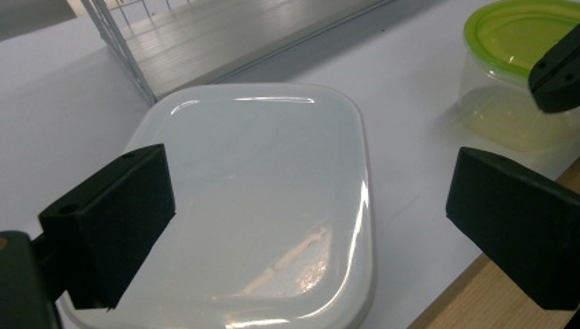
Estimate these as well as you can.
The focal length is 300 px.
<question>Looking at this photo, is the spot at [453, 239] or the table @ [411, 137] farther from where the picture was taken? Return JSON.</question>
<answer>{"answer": "table @ [411, 137]"}</answer>
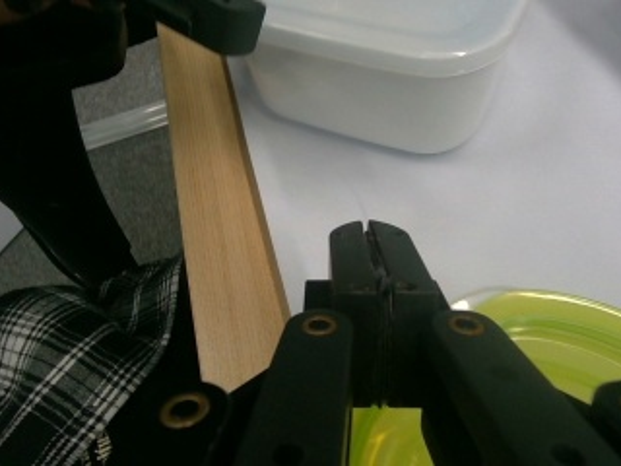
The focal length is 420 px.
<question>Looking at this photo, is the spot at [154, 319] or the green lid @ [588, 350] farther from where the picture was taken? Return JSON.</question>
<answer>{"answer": "spot at [154, 319]"}</answer>
